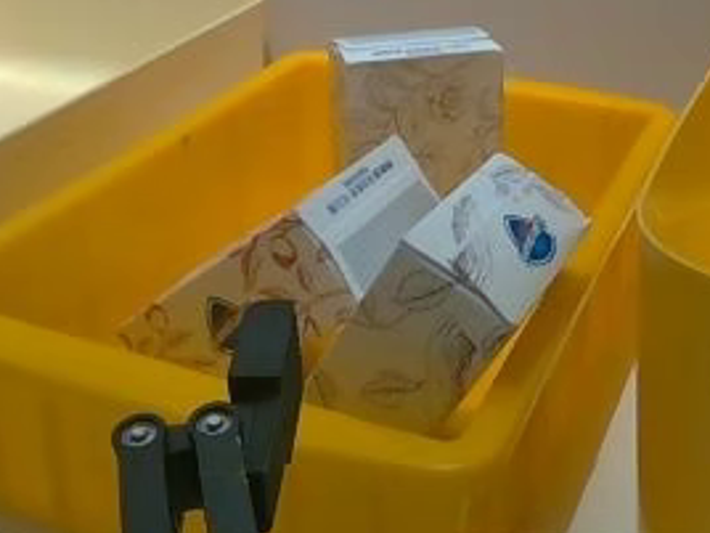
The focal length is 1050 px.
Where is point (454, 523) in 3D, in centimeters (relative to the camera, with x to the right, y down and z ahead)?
(2.3, 5.7, 24.1)

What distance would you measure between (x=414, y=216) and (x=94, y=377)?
10.8 cm

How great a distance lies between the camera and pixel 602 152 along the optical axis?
0.422 metres

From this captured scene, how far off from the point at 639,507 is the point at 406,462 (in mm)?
73

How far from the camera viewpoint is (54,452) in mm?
298

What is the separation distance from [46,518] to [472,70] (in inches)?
7.99

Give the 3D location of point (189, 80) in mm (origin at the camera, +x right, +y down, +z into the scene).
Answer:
(-75, -86, 480)

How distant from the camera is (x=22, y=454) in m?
0.306

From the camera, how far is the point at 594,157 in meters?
0.424

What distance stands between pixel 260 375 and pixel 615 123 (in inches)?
11.28

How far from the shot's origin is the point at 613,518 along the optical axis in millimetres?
326

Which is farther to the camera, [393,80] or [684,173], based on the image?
[393,80]

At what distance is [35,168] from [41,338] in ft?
0.422

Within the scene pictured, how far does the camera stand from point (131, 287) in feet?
1.287

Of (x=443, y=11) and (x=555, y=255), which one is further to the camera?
(x=443, y=11)

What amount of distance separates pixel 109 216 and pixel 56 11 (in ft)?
0.991

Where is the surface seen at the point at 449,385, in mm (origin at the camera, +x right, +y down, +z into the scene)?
(24, 29, 262)

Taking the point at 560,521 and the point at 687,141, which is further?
the point at 560,521

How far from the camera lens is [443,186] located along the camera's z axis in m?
0.397

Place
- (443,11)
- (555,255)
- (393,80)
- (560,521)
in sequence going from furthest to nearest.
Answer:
(443,11)
(393,80)
(560,521)
(555,255)

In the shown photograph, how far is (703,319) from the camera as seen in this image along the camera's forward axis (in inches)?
8.53

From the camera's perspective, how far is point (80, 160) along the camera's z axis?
1.357 ft

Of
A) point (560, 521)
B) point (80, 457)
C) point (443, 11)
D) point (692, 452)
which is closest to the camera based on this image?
point (692, 452)
